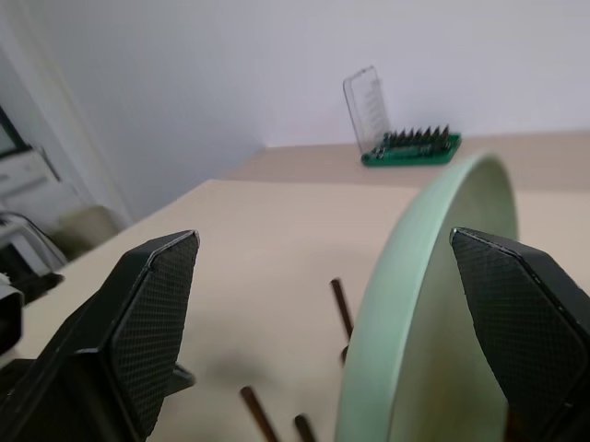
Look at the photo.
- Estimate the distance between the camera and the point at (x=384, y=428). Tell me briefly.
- Roughly 8.1 cm.
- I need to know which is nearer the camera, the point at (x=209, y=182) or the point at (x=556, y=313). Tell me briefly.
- The point at (x=556, y=313), I think.
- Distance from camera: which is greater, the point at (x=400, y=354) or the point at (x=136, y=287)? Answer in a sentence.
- The point at (x=400, y=354) is the more distant one.
